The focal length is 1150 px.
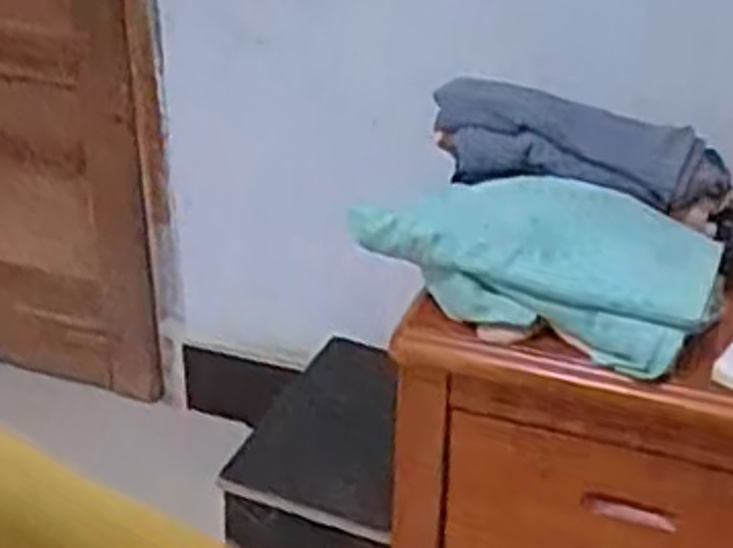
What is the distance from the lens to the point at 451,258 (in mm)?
1040

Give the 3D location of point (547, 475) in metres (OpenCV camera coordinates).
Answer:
(0.179, 0.199, 1.125)

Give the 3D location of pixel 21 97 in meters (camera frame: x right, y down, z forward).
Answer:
(-0.497, -0.255, 1.658)

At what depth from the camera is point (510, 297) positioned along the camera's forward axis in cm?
103.5

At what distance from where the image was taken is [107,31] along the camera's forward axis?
1.54m

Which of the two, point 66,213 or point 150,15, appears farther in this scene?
point 66,213

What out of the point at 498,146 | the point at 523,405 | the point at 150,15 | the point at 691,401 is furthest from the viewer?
the point at 150,15

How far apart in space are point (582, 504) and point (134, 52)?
85.0 cm

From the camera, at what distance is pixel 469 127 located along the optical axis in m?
1.23

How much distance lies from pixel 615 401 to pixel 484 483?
0.644 ft

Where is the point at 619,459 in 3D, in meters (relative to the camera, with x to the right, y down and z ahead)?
(0.239, 0.175, 1.079)

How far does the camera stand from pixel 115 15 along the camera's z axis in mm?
1521

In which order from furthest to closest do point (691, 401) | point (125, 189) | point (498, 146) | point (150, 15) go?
point (125, 189), point (150, 15), point (498, 146), point (691, 401)

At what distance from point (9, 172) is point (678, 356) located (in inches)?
44.08

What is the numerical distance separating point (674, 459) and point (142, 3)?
2.932 feet

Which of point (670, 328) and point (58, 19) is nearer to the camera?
point (670, 328)

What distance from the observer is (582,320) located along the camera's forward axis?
1012 mm

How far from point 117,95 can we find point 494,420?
0.78m

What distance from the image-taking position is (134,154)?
1635 millimetres

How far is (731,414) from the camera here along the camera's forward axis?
0.98 m

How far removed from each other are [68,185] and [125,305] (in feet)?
0.66

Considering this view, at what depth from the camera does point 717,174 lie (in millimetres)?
1285

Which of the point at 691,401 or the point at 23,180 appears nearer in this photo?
the point at 691,401
